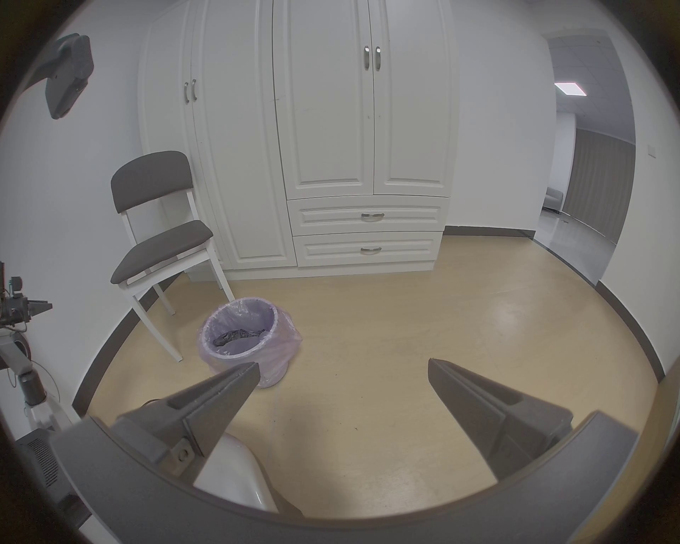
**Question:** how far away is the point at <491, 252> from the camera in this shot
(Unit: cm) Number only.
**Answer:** 122.3

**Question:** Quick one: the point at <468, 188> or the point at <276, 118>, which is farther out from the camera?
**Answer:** point at <468, 188>

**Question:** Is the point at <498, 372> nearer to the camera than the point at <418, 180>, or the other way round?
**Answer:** point at <498, 372>

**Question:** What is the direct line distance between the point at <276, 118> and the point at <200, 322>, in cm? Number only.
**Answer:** 99.5

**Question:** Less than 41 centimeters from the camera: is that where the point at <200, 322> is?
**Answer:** nope

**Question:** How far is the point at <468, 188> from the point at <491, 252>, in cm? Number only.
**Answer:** 55.8

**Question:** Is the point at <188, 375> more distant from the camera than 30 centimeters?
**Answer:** yep

